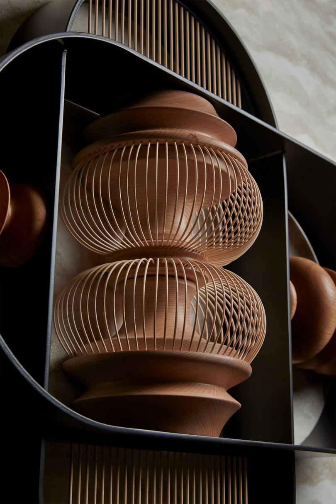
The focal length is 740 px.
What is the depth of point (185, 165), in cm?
101.5
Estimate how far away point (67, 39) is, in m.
0.95
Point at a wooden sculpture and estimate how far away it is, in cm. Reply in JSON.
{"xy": [159, 266], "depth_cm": 101.5}
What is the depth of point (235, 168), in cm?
107.5
